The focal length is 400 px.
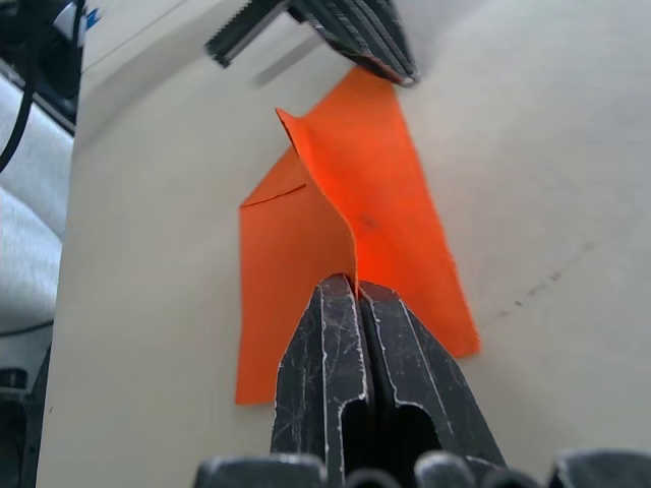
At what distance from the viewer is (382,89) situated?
0.16 m

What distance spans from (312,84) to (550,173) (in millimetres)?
115

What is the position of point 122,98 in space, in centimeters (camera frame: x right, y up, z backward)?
(-14.4, 10.1, -28.0)

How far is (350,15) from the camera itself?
0.15 meters

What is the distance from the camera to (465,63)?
152 millimetres

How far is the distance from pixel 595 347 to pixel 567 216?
0.04 m

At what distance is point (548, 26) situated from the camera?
0.14 m

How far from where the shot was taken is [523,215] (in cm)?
11.4

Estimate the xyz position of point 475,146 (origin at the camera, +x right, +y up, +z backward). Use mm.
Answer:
(50, 31, -132)

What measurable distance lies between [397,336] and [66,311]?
0.583 feet

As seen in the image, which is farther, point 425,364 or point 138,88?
point 138,88

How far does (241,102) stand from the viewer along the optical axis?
0.21 metres

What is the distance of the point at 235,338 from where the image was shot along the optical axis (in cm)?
13.5

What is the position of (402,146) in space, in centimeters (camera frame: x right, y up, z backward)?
(2.7, 3.3, -14.1)

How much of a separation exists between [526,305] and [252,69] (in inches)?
7.36

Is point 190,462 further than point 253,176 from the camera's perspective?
No

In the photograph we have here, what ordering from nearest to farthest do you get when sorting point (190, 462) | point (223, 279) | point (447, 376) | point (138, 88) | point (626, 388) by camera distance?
point (447, 376), point (626, 388), point (190, 462), point (223, 279), point (138, 88)

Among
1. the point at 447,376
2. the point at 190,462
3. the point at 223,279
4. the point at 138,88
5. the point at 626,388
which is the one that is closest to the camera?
the point at 447,376

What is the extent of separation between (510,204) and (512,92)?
0.155 ft

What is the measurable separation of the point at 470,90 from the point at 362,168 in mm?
50

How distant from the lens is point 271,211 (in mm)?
151

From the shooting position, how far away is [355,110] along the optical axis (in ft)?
0.52

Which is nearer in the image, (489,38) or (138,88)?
(489,38)
